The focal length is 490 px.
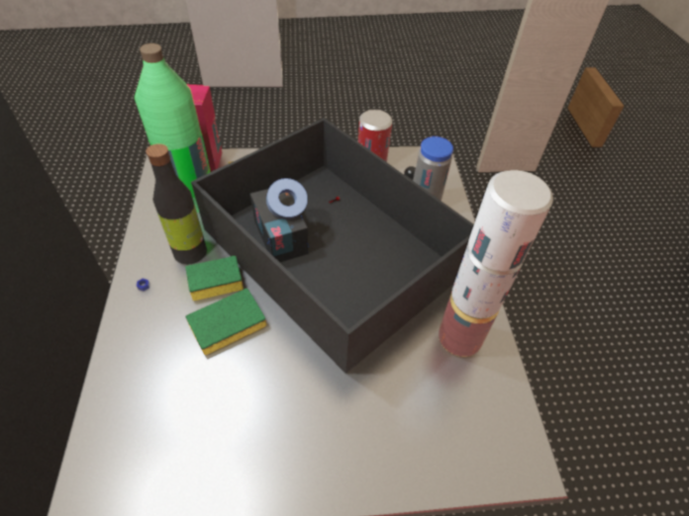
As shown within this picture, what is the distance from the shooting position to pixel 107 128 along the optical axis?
2.509 m

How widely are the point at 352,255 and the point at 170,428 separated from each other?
0.414 m

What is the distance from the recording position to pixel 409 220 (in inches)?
36.77

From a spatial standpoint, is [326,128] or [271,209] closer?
[271,209]

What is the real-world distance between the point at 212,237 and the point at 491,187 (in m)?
0.559

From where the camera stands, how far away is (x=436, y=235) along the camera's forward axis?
2.935 feet

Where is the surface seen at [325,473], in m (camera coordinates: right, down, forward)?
(-0.026, 0.294, 0.667)

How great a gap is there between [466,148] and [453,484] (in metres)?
2.108

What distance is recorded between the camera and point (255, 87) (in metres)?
2.795

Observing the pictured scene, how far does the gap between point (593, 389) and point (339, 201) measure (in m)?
1.255

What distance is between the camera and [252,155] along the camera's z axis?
905 mm

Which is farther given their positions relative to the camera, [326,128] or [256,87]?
[256,87]

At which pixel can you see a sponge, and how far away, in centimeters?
[214,278], 83.2 centimeters

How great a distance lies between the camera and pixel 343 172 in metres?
1.024

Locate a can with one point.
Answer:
(375, 131)

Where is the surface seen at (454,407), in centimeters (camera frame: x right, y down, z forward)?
(16.6, 22.5, 73.1)

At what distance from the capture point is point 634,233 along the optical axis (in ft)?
7.115

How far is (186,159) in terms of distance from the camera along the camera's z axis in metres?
0.872

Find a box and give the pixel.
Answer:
(279,230)
